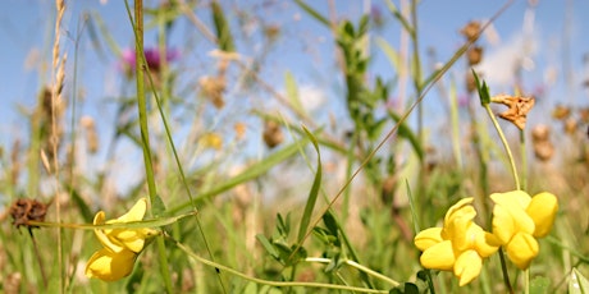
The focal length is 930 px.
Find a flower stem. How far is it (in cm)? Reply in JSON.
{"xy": [357, 267], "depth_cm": 29.2}
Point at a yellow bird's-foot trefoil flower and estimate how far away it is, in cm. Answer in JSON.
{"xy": [457, 243], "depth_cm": 24.9}
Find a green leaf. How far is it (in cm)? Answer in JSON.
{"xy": [117, 224], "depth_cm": 26.3}
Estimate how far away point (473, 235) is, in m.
0.249
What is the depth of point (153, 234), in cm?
27.3
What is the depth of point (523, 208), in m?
0.249
